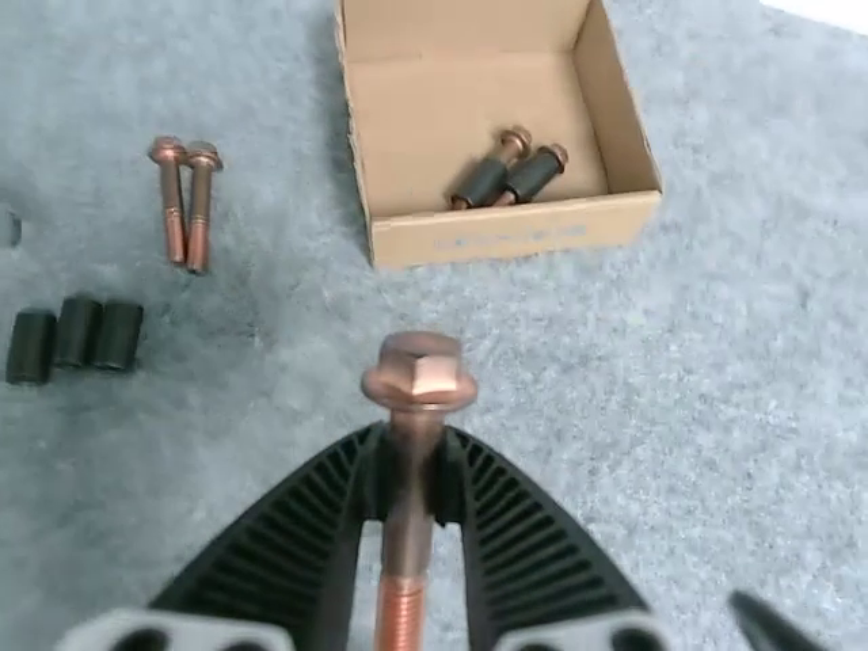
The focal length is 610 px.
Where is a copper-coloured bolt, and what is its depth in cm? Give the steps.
Position in the image: (167, 152)
Edges: (168, 136), (168, 259)
Size in pixels = 259 − 136 = 123 px
True size ≈ 7.1 cm
Distance = focal length × true size ÷ size in pixels = 610 × 7.1 ÷ 123 = 35.2 cm
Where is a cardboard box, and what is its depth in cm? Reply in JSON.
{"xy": [441, 73], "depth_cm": 38.7}
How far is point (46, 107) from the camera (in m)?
0.354
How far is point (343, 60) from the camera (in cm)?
33.3
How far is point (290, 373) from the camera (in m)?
0.316
